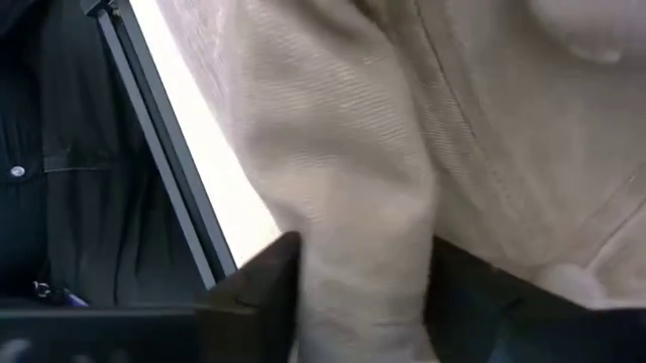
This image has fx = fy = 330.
<question>Range to the point at column 549, row 216?</question>
<answer>Around 9.2cm</answer>
<question>Find the depth of the point at column 538, row 256.</question>
<answer>Around 9.4cm</answer>
<question>how far is it the point at column 275, row 40 to the point at column 554, row 245</question>
<answer>Around 9.5cm</answer>
<question>Depth of the point at column 555, row 237 from the viewer?</question>
<answer>Around 9.2cm</answer>
<question>Depth reading at the point at column 275, row 40?</question>
<answer>Around 7.7cm</answer>
